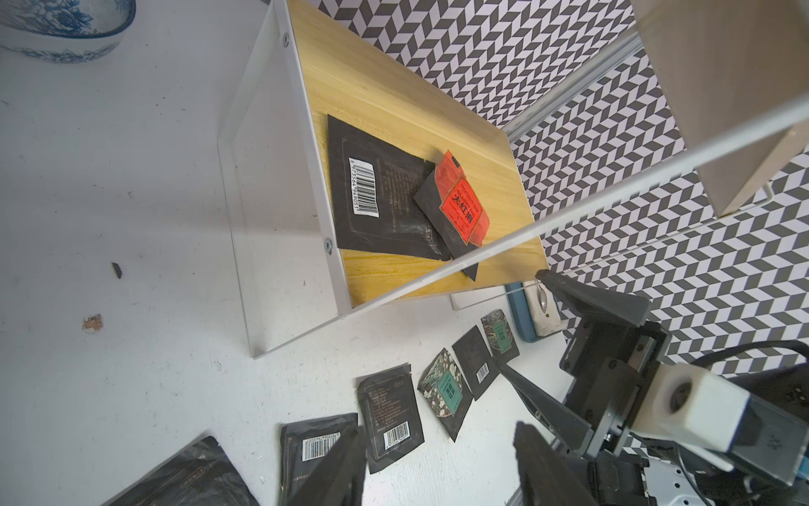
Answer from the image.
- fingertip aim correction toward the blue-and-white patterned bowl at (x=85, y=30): left: 23.2 centimetres; up: 13.7 centimetres
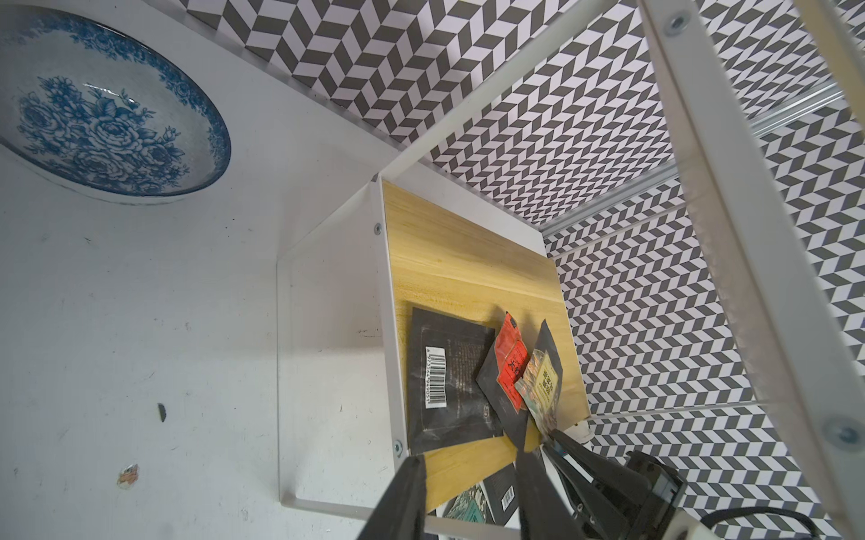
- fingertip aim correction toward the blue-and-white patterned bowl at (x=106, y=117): left: 25.1 centimetres; up: 9.2 centimetres
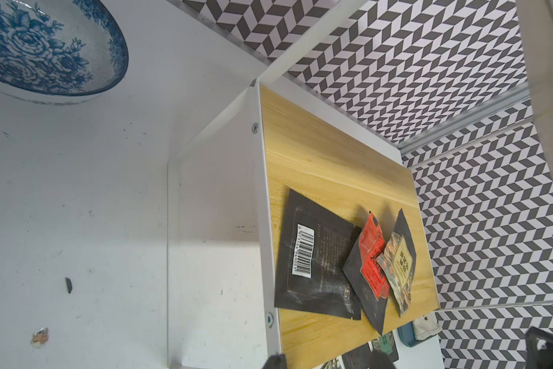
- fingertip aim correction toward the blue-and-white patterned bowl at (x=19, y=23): left: 24.2 centimetres; up: 11.7 centimetres
